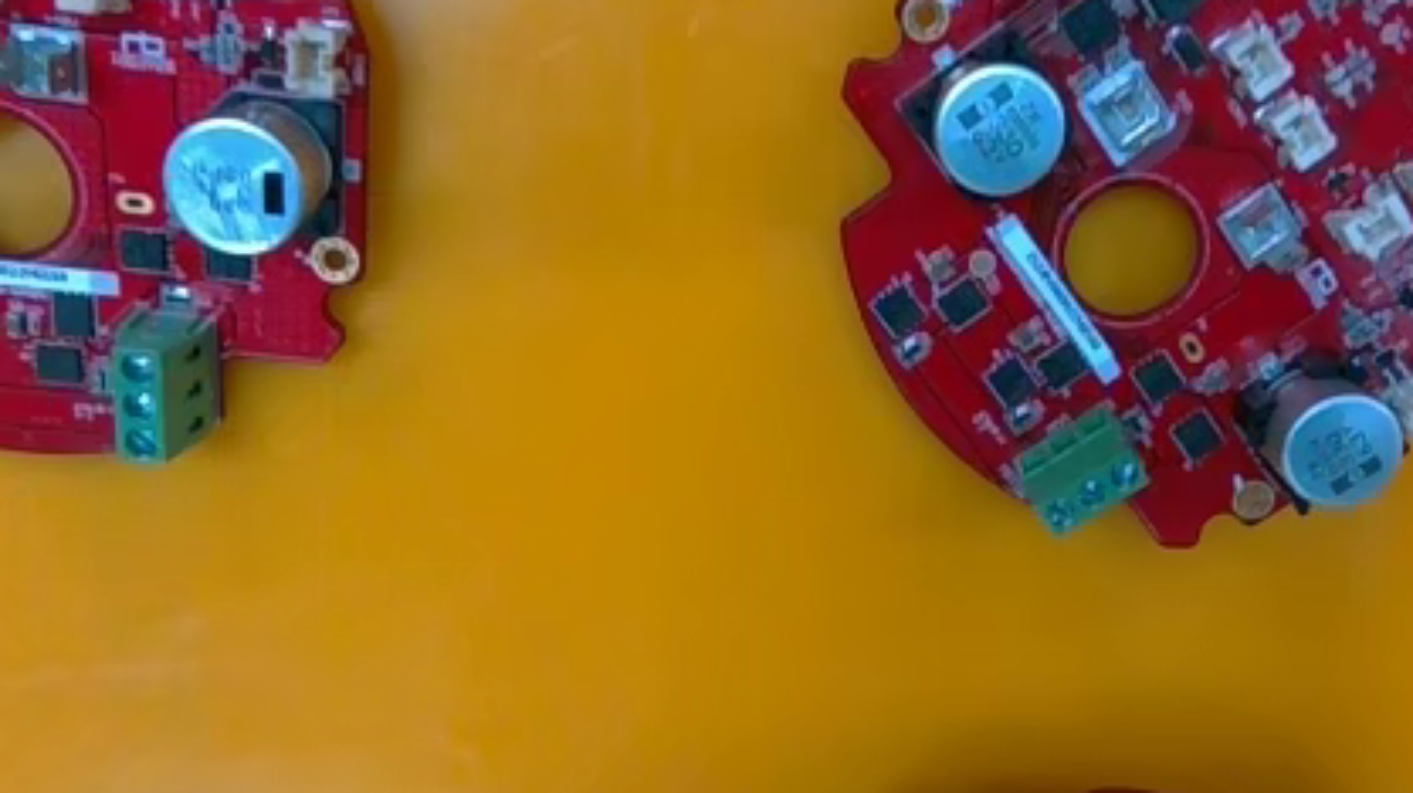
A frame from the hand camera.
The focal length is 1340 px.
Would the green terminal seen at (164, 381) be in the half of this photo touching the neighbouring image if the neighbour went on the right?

no

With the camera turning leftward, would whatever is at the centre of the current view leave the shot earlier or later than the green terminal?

earlier

